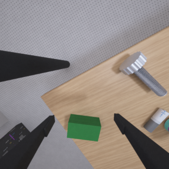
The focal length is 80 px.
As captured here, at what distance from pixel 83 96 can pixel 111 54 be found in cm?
87.9

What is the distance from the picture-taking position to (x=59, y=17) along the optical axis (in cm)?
82.7

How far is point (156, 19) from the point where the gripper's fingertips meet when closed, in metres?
1.281

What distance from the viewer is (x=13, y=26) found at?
0.861 metres

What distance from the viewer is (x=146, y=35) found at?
2.797ft

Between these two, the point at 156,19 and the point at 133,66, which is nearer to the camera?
the point at 133,66

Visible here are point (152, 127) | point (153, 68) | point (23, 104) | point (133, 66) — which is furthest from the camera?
point (23, 104)

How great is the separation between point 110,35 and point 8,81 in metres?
1.445

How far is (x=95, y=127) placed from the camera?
7.51 inches

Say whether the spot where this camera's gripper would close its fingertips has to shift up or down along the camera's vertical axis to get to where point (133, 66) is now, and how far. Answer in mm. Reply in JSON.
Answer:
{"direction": "up", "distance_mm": 79}

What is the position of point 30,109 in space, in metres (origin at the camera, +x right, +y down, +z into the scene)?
(-0.818, 0.380, 1.148)

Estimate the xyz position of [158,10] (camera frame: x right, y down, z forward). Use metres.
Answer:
(0.780, -0.777, 0.789)

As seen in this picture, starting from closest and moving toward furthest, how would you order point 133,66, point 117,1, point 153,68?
point 133,66
point 153,68
point 117,1

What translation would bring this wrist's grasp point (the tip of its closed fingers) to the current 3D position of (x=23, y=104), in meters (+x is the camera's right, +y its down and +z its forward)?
(-0.923, 0.260, 1.024)

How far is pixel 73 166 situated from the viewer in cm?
146.5

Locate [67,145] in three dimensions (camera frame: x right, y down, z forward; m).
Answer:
(-0.300, 1.071, 1.325)

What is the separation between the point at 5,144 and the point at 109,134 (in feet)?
4.632

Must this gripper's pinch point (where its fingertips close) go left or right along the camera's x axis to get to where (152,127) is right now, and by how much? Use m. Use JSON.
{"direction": "right", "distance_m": 0.183}

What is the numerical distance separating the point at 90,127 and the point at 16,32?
4.200 feet

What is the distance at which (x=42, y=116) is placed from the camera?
46.31 inches

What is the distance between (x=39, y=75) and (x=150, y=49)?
1122mm

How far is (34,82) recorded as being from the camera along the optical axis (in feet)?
3.392

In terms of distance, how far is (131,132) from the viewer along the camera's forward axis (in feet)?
0.236

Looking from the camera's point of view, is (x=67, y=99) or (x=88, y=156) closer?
(x=67, y=99)

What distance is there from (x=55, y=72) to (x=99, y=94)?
0.910 meters

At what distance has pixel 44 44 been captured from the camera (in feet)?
2.965

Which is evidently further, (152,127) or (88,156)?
(88,156)
